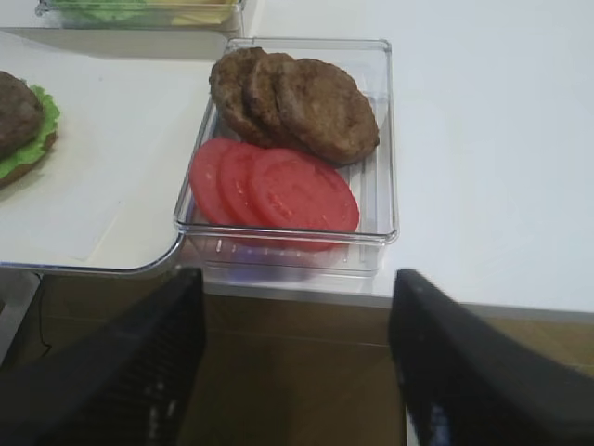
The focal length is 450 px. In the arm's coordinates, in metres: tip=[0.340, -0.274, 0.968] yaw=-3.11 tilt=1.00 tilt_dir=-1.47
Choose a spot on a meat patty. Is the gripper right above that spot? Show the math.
Meat patty: at (322, 106)
Going straight down, the gripper lands at: (325, 418)
Offset right in the image ≈ 0.007 m
Offset up in the image ≈ 0.196 m
Image right, in the arm's axes = (cos(yaw), sin(yaw)) = (cos(-3.11), sin(-3.11)) = (-1.000, -0.032)
Image up, in the arm's axes = (-sin(yaw), cos(yaw)) = (0.032, -1.000)
Move = offset right × image right + offset up × image up = 0.007 × (-1.000, -0.032) + 0.196 × (0.032, -1.000) = (-0.001, -0.196) m
Target = tip + move = (0.340, -0.274) + (-0.001, -0.196) = (0.339, -0.470) m
Distance to move = √((-0.001)² + (-0.196)²) = 0.196 m
Lined up (within 0.02 m)? 0.196 ≥ 0.02, so no
